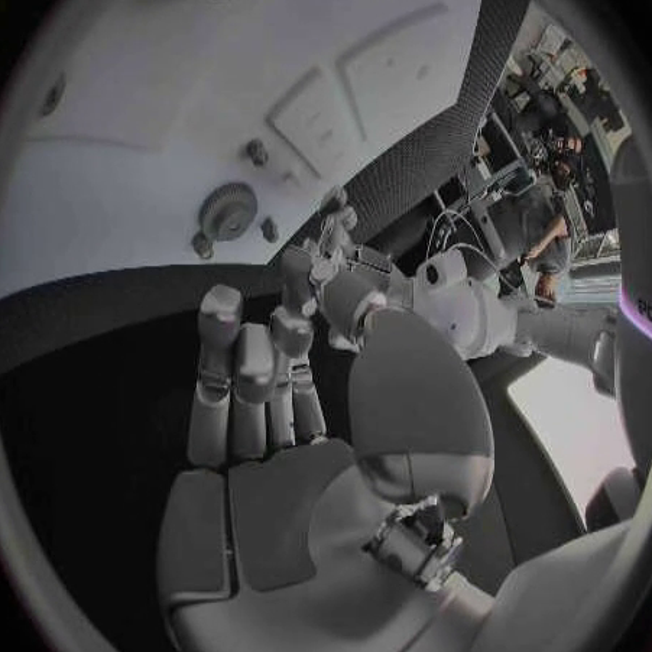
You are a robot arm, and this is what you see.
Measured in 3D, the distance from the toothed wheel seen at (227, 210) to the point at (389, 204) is 16.8 inches.
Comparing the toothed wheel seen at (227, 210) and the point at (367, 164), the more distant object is the point at (367, 164).
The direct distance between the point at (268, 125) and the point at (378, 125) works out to 5.3 inches.
